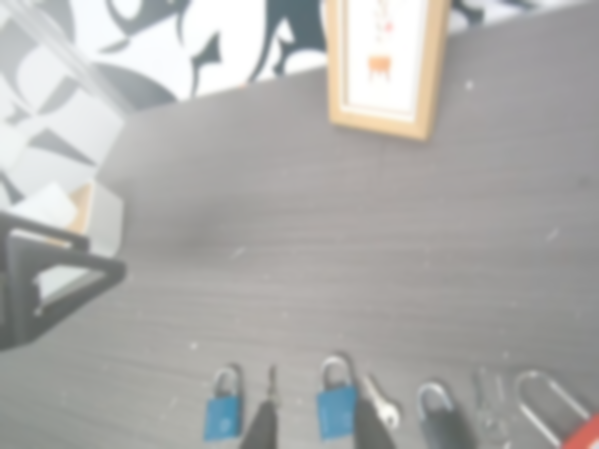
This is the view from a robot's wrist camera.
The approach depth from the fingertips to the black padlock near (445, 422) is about 3.6 inches.
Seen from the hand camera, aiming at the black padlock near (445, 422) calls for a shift down.
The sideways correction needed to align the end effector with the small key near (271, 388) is 1.7 inches to the left.
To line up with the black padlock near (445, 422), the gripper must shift right.
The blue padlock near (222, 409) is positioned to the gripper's left.
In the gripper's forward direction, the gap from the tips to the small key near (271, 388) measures 6.1 inches.
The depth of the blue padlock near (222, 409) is 12.1 inches.
